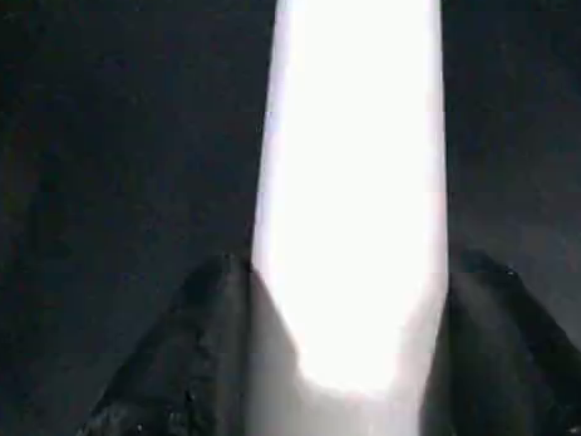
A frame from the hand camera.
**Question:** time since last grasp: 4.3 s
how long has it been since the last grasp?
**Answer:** it's been 4.3 seconds since the last grasp.

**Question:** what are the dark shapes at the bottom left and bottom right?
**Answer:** those look like the gripper's two fingers.

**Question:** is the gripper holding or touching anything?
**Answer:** yes, it looks like it's gripping a long white object between its two fingers.

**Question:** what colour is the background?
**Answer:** the background is very dark, close to black.

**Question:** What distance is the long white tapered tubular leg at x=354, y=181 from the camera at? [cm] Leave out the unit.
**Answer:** 9.1

